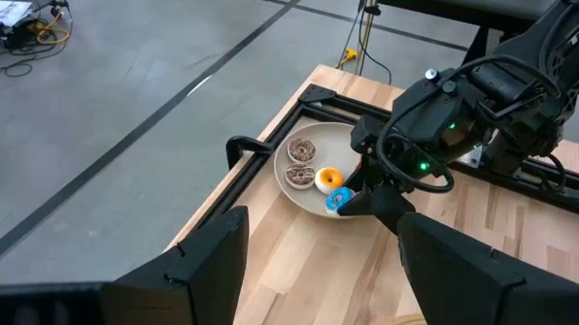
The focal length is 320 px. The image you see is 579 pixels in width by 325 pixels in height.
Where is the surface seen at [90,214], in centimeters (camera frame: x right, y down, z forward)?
(-90.6, 24.0, 144.5)

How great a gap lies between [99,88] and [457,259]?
2407mm

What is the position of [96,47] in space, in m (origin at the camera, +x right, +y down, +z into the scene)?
(-1.440, -0.864, 2.380)

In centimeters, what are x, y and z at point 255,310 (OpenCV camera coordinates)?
(-4.2, 18.6, 39.0)

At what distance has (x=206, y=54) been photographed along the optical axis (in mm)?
2339

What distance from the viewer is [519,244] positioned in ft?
1.468

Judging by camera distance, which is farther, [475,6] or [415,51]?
[415,51]

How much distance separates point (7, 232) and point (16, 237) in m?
0.056

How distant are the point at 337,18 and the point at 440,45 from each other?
34.83 inches

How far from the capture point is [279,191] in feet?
1.669

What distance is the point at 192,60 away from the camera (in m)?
2.288

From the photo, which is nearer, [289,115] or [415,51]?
[289,115]

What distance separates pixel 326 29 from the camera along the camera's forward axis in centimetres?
261.9

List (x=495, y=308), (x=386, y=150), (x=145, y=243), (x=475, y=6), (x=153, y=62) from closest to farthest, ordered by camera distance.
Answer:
(x=495, y=308), (x=386, y=150), (x=475, y=6), (x=145, y=243), (x=153, y=62)

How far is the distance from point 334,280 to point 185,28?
8.770 feet

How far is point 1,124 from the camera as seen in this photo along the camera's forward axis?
182.3cm

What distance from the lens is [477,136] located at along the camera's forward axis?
335mm

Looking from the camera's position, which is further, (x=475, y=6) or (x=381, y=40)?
(x=381, y=40)

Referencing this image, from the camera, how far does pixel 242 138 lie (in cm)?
53.5

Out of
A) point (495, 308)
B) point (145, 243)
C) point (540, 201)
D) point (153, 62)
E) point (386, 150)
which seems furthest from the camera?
point (153, 62)

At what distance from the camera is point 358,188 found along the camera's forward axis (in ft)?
1.558

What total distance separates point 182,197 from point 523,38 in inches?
56.56

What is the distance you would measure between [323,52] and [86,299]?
2515mm
